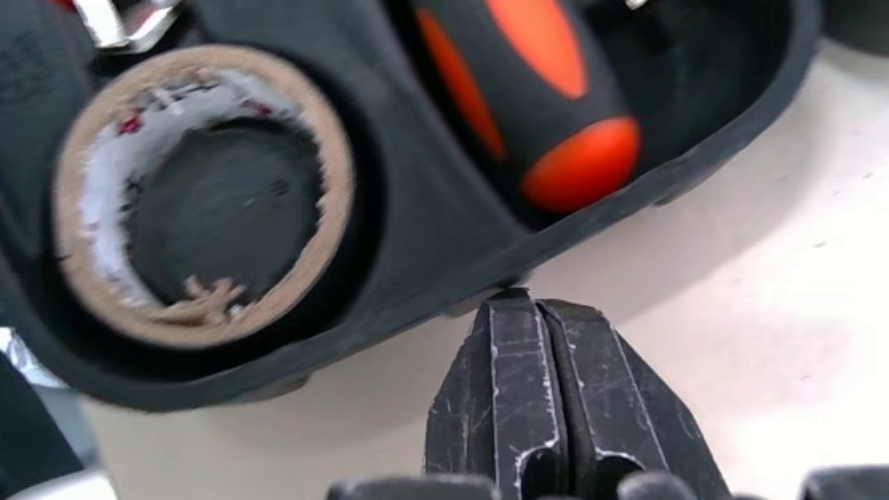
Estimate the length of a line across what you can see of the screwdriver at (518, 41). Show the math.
True size ≈ 2.6 cm
Endpoints: (445, 81), (574, 11)
Apparent size = sqrt((574 - 445)^2 + (81 - 11)^2) = 147 px
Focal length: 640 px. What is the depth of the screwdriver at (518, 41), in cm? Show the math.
Depth = focal length * true size / apparent size = 640 * 2.6 / 147 = 11.3 cm
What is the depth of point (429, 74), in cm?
11.9
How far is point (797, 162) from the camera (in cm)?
13.4
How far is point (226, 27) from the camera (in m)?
0.123
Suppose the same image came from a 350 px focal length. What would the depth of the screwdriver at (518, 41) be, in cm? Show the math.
Depth = focal length * true size / apparent size = 350 * 2.6 / 147 = 6.2 cm
